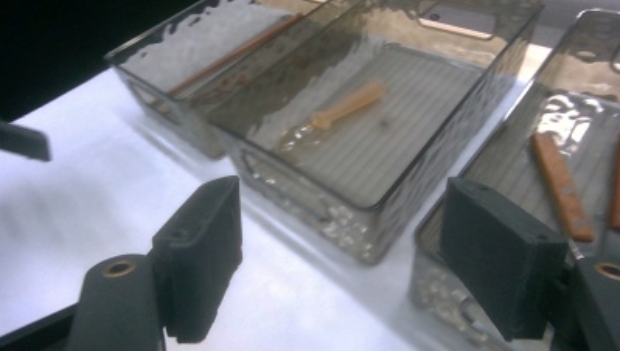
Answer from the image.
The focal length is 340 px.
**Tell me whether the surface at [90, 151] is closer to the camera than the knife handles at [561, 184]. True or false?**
False

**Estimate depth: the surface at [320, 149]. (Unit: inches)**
Around 12.6 inches

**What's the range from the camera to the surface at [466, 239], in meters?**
Around 0.087 meters

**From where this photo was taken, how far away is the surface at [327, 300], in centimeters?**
Around 23.2 centimeters

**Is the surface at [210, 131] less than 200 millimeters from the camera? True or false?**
False

